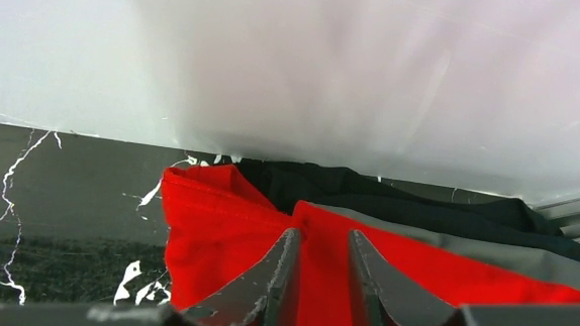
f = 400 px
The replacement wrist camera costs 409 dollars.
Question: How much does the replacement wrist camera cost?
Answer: 409 dollars

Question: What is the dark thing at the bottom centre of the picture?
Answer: It is your own gripper, with two dark fingers pointing up into the view.

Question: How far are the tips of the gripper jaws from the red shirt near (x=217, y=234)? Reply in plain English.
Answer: The red shirt near (x=217, y=234) is located 5.5 centimeters from the end effector's fingertips.

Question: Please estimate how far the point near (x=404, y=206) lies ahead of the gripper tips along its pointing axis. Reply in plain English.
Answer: To be level with the point near (x=404, y=206), the gripper must still advance 6.8 centimeters.

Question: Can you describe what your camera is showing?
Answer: Two dark gripper fingers are in front of a piece of red fabric, with black and grey fabric beside it, a dark surface with white crack-like marks, and a large pale, smooth surface across the top.

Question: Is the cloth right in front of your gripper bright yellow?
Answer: No, the cloth in front of the gripper is red.

